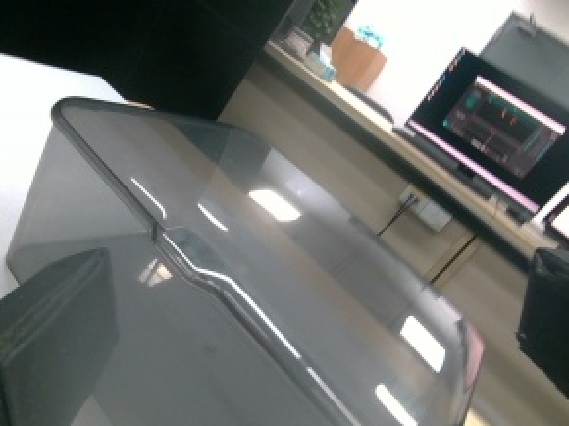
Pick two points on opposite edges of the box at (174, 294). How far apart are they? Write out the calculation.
Real size ≈ 27.3 cm
Edges: (9, 264), (481, 351)
Size in pixels = sqrt((481 - 9)^2 + (351 - 264)^2) = 480 px
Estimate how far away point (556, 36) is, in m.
3.27
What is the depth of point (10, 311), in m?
0.06
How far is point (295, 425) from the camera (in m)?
0.15
